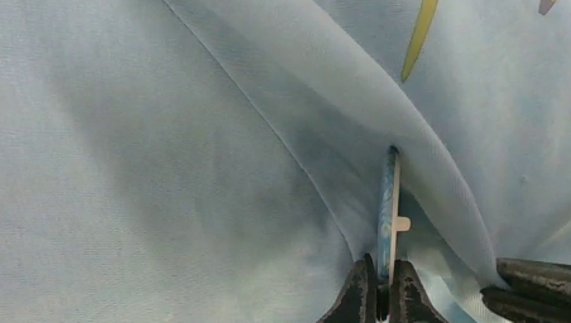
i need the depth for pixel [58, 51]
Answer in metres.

0.127 metres

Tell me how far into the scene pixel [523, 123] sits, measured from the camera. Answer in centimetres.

16.0 centimetres

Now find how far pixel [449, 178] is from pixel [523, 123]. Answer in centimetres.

3.7 centimetres

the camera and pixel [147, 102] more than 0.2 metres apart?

no

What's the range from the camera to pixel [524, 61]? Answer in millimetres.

157 millimetres

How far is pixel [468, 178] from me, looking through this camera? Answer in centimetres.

15.7 centimetres

